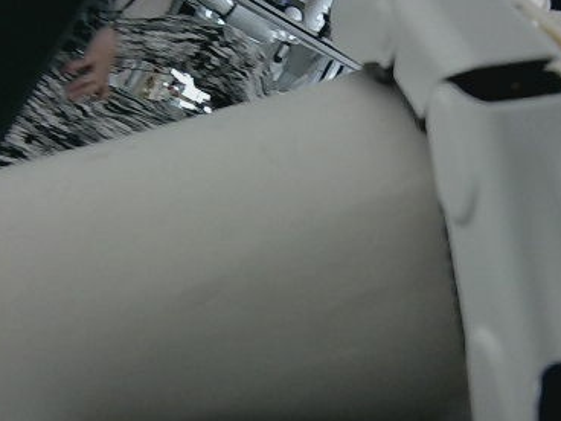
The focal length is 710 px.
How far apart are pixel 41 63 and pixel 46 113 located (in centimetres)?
51.7

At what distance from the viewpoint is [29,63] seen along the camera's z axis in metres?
0.61

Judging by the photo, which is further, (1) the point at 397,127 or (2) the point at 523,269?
(1) the point at 397,127

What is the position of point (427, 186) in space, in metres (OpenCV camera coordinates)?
(0.024, -0.004, 0.113)

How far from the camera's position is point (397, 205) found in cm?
11.4

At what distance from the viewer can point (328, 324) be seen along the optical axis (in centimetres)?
11.8

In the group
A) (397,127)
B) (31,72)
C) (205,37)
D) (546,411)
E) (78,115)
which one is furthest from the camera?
(205,37)

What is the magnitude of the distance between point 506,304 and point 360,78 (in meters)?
0.06

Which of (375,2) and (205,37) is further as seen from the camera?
(205,37)

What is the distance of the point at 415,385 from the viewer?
0.12 meters

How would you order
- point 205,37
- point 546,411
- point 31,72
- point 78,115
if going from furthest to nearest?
point 205,37 > point 78,115 > point 31,72 > point 546,411

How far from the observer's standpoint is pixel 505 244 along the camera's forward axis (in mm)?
94

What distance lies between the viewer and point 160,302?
0.395 ft

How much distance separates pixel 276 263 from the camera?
11.7 centimetres

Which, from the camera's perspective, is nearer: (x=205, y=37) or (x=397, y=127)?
(x=397, y=127)

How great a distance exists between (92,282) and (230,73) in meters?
1.14

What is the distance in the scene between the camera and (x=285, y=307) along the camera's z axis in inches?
4.64

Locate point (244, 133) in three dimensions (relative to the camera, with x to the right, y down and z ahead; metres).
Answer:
(-0.007, -0.014, 0.130)

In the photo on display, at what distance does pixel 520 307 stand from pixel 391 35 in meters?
0.05

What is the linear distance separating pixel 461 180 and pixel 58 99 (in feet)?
3.65

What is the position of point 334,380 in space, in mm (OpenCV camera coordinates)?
(9, 29, 120)

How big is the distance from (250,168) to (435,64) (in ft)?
0.12

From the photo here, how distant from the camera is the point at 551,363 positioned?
9.1cm
